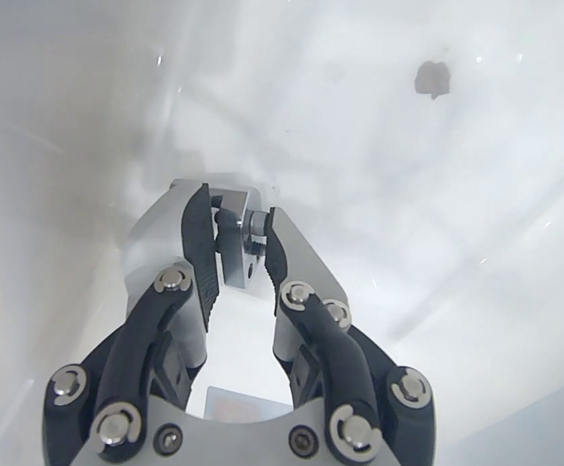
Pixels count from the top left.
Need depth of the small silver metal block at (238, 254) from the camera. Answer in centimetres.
12.8 centimetres

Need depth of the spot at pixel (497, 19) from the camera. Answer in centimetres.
10.3 centimetres

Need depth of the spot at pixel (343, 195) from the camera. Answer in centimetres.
13.7 centimetres

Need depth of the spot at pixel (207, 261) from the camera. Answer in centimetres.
11.5 centimetres

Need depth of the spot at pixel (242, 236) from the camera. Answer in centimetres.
12.4 centimetres

